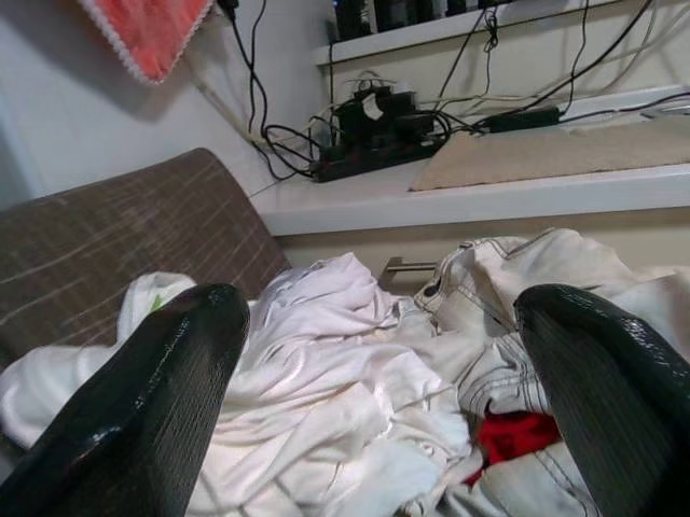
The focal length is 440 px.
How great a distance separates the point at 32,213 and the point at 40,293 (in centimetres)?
7.4

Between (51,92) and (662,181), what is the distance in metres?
0.600

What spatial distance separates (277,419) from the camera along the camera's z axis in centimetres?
27.7

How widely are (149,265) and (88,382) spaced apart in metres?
0.393

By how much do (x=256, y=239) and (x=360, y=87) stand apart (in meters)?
0.562

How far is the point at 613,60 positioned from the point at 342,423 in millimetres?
892

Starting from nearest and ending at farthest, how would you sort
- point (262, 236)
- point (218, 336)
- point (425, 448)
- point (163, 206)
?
point (218, 336)
point (425, 448)
point (163, 206)
point (262, 236)

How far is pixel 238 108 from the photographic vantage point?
27.14 inches

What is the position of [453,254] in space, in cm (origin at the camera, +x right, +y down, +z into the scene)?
(11.4, -0.8, 47.1)

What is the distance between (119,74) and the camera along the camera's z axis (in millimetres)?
479

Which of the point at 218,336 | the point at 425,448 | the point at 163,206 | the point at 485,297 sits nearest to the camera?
the point at 218,336

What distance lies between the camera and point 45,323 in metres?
0.323

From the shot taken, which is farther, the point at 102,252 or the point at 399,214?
the point at 399,214

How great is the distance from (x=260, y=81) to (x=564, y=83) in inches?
23.27

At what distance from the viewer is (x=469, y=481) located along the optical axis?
0.286 metres

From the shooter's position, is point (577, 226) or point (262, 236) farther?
point (262, 236)

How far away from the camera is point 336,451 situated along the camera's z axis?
28.6 centimetres

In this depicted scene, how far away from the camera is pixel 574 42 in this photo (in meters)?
0.827

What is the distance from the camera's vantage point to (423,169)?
634 millimetres

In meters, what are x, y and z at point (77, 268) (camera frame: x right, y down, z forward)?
(-0.227, 0.005, 0.364)

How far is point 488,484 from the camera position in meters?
0.273

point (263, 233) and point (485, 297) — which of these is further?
point (263, 233)

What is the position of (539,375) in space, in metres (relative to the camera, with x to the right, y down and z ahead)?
(0.043, 0.025, 0.097)
